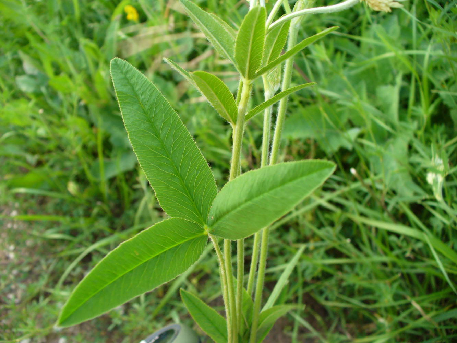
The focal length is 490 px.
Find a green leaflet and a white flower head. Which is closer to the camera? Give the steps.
Green leaflet: at (163, 146), depth ~ 16.7 cm
White flower head: at (437, 177), depth ~ 26.8 cm
Comparison: 16.7 < 26.8
Closer: green leaflet
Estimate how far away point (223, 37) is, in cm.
16.2
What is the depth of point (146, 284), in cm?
15.6
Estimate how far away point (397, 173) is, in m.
0.333
